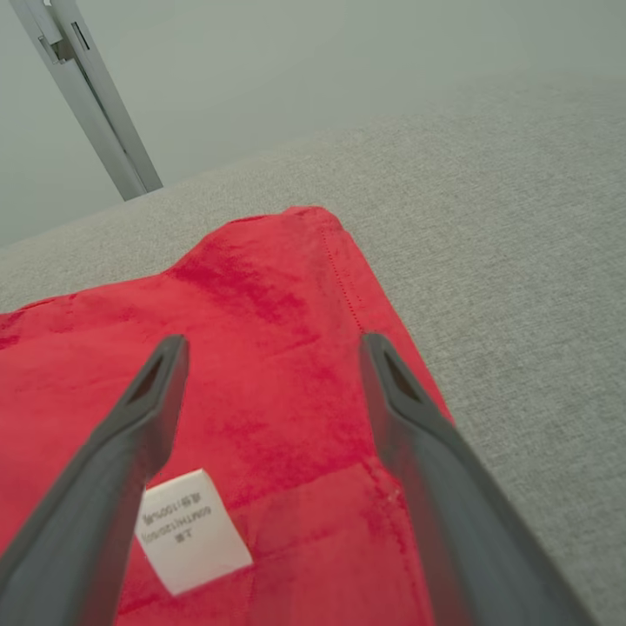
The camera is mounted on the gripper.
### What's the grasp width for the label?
0.026 meters

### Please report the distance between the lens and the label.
0.122 meters

